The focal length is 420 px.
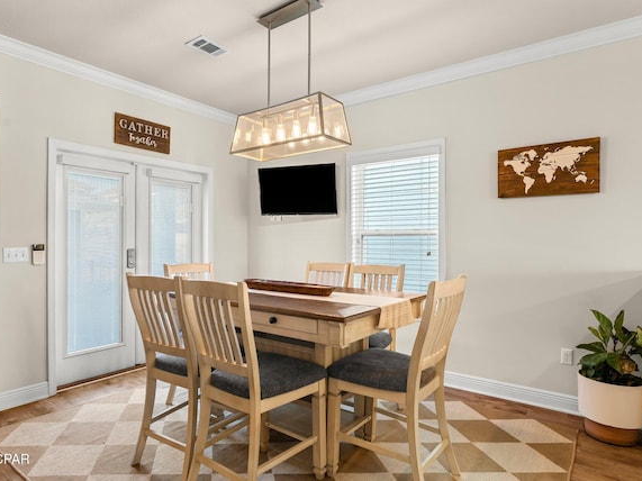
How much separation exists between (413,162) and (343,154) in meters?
0.73

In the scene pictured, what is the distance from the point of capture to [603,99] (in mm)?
2883

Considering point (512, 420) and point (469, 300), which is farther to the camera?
point (469, 300)

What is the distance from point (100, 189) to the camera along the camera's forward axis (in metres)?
3.55

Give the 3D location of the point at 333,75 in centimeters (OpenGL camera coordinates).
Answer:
(10, 142, -360)

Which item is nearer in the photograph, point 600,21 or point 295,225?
point 600,21

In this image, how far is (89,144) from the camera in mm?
3382

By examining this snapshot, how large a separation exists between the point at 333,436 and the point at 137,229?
266cm

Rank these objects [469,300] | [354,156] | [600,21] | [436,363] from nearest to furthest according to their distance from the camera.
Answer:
[436,363] → [600,21] → [469,300] → [354,156]

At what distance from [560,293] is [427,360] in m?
1.63

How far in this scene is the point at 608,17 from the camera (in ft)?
8.94

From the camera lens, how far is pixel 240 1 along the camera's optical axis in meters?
2.47

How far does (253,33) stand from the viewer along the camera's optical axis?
9.35ft

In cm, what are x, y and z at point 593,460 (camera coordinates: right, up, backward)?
(151, -122, -236)

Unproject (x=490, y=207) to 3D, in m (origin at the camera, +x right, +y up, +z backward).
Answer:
(1.33, 0.26, -3.31)

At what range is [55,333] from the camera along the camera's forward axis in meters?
3.18

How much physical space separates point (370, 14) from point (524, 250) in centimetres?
200

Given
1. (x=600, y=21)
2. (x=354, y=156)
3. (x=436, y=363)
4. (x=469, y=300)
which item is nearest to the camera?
(x=436, y=363)

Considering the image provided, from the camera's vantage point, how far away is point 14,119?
9.62 feet

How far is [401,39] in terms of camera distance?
9.72 feet

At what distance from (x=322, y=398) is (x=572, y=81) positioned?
2754mm

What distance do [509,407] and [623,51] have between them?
256 centimetres
